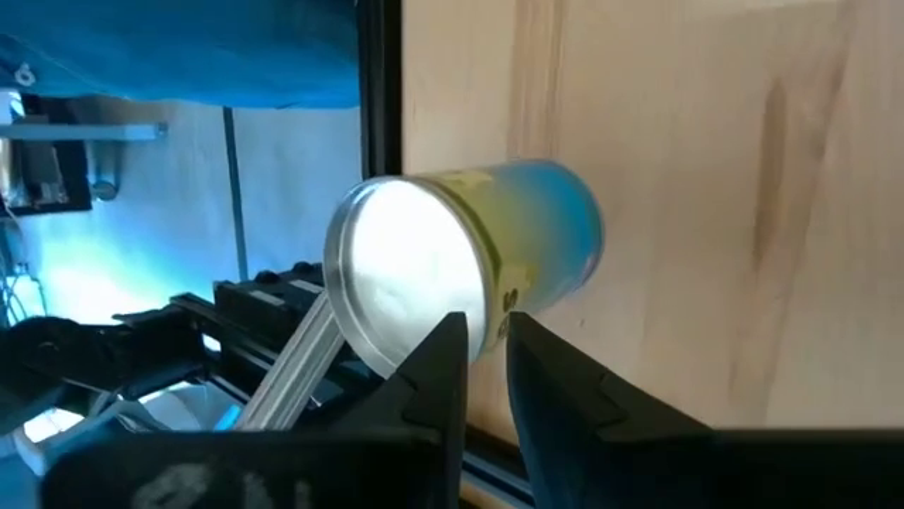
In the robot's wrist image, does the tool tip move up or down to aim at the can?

up

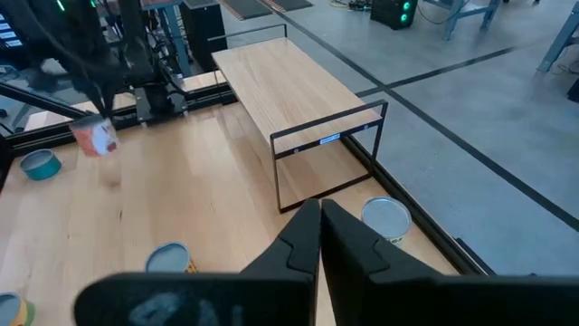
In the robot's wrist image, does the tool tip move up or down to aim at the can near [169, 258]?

down

